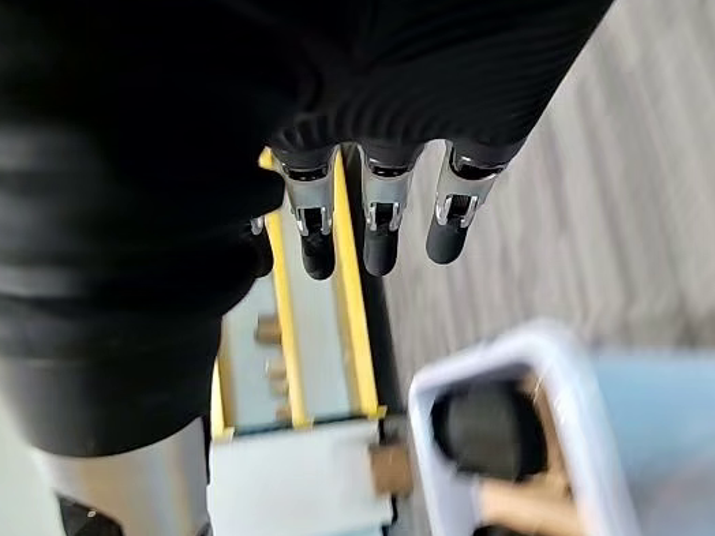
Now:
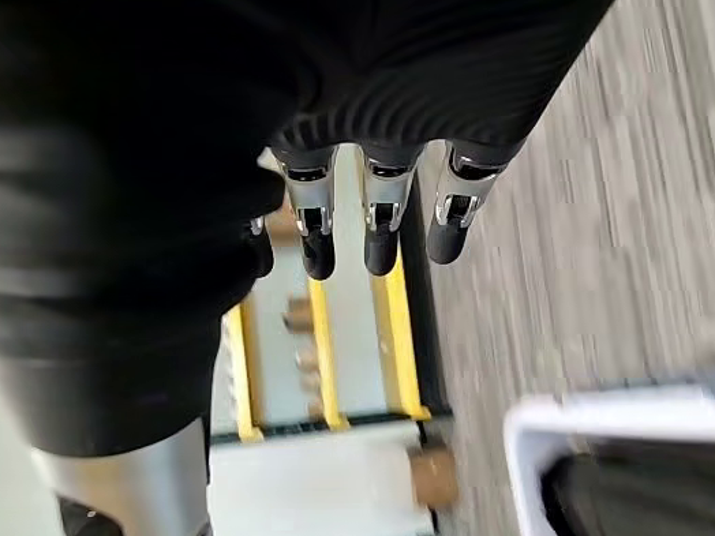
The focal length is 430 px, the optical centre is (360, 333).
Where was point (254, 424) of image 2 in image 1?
[226, 426]
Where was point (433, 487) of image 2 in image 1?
[389, 478]
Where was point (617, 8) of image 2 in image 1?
hidden
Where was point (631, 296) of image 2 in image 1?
[522, 303]
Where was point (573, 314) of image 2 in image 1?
[488, 318]
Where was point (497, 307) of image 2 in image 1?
[436, 315]
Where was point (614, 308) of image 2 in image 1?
[513, 312]
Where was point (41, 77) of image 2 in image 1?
on the gripper
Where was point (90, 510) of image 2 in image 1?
on the gripper
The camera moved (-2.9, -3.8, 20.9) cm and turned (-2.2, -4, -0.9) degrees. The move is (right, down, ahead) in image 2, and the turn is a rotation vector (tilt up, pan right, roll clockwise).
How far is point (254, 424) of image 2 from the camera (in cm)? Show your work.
Match in image 1: (226, 426)
Lens distortion: small
With the camera's turn undone = (226, 426) rotated by (2.2, 4, 0.9) degrees = (258, 405)
Shift in y = 405 - 424 = -19 px
Pixels from centre = 405 - 333 = 72 px
Depth = (focal length × move down - pixels from centre × move ahead) / shift = (430 × (-3.8) - 72 × 20.9) / (-19) = (-1634 - 1504.8) / (-19) = -3138.8 / (-19) = 165.2 cm
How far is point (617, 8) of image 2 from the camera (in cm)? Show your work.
Match in image 1: hidden, so can't triangulate
Depth by eye ≈ 69.9 cm
